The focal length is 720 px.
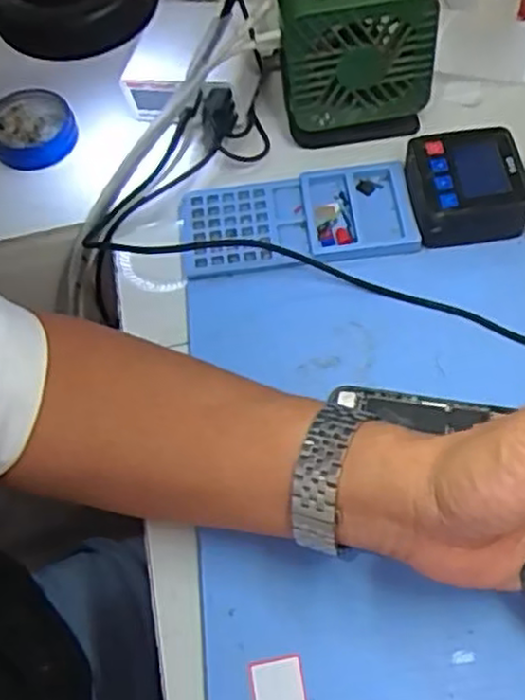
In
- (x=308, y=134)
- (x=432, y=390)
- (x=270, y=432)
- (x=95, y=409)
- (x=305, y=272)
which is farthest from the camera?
(x=308, y=134)

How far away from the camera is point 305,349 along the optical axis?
43.0 cm

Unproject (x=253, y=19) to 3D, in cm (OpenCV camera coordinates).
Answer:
(-0.5, -20.0, 44.8)

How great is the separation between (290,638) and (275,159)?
1.067ft

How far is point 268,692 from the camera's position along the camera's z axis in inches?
13.25

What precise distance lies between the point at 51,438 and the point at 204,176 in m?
0.239

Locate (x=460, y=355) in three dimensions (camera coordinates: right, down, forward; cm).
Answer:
(11.4, 0.3, 41.0)

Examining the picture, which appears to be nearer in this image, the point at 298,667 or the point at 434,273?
the point at 298,667

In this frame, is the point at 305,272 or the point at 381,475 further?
the point at 305,272

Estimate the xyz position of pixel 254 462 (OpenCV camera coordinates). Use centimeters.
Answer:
(-0.3, 5.0, 31.8)

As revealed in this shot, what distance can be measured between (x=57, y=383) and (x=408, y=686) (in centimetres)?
22.3

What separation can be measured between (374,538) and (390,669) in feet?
0.268

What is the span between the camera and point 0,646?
1.490ft

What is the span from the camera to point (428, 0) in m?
0.421

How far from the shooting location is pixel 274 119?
53.5 cm

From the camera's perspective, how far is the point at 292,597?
1.180ft

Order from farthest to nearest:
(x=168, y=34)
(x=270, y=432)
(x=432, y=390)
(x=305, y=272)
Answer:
(x=168, y=34)
(x=305, y=272)
(x=432, y=390)
(x=270, y=432)

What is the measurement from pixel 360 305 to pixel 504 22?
24.6cm

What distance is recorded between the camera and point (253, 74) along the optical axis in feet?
1.756

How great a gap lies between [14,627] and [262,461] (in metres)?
0.253

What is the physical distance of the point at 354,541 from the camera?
0.313m

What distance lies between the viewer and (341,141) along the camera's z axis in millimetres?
518

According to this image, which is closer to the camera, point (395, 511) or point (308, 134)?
point (395, 511)
